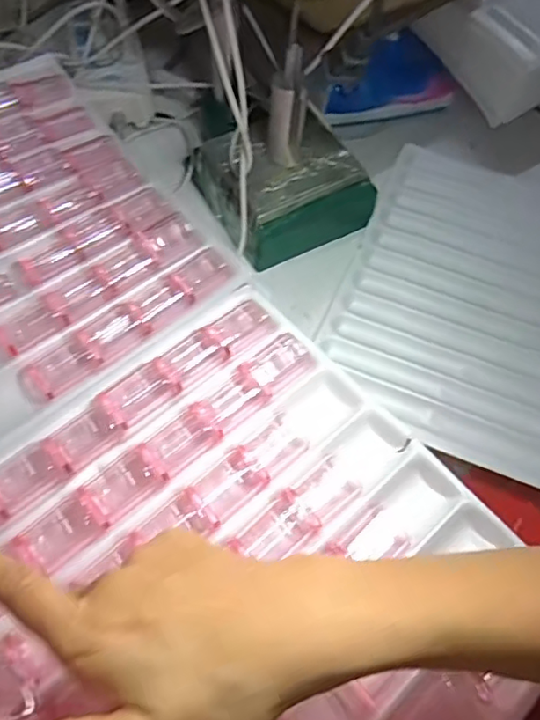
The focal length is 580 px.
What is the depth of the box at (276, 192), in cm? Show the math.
Opposite edges: (254, 111), (333, 241)
True size: about 13.8 cm
Size in pixels = sqrt((333 - 254)^2 + (241 - 111)^2) = 152 px
Depth = focal length * true size / size in pixels = 580 * 13.8 / 152 = 52.7 cm
